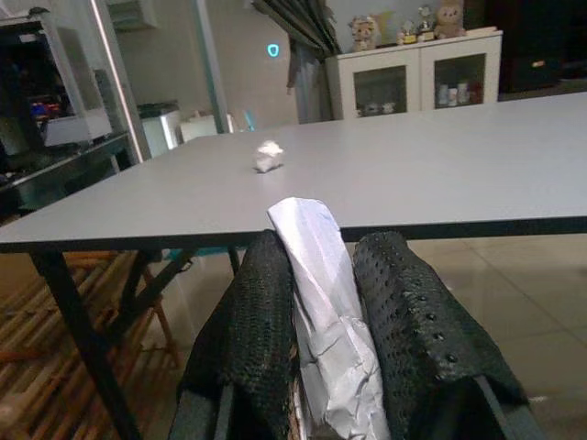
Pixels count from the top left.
Need depth of the spot at pixel x=349, y=269 from the camera.
approximately 9.3 cm
What's the range from the camera to the spot at pixel x=47, y=172?
approximately 100.3 cm
The spot at pixel x=9, y=283 and the spot at pixel x=332, y=398: which one is nearer to the camera?
the spot at pixel x=332, y=398
The spot at pixel x=391, y=303 is how far from the camera?
approximately 6.8 cm
